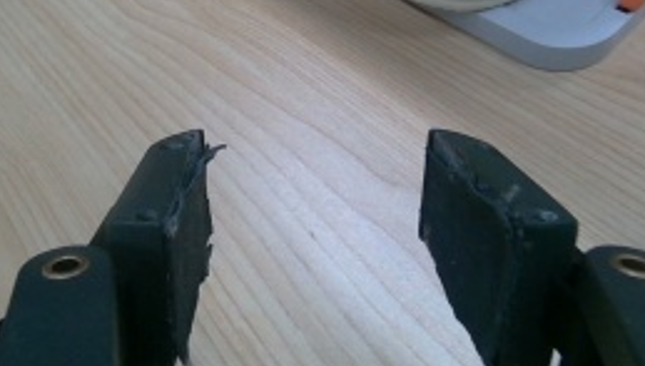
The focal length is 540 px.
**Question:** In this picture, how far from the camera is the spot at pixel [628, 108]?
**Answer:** 7.8 in

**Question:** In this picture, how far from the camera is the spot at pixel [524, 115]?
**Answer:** 8.0 in

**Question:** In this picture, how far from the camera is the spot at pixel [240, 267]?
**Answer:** 7.4 in

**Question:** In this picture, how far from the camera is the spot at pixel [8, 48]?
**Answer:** 10.5 in

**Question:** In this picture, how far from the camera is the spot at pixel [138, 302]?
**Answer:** 2.9 in

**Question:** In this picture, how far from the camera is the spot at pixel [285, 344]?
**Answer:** 6.8 in

